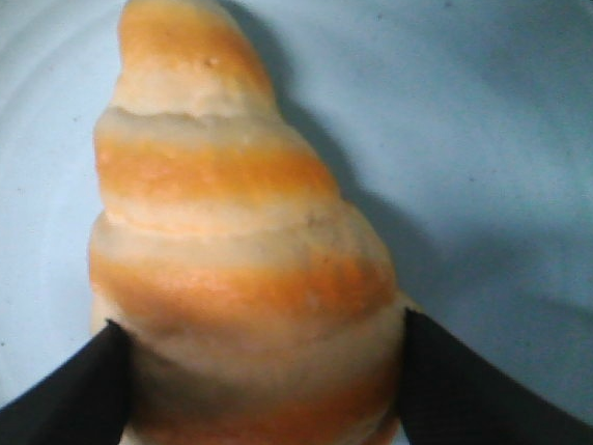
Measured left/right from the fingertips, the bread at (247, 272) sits 0.2 inches left.
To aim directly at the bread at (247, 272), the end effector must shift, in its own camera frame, up.
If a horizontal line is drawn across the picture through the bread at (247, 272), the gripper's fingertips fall below it.
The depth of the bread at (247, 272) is 3.9 inches.
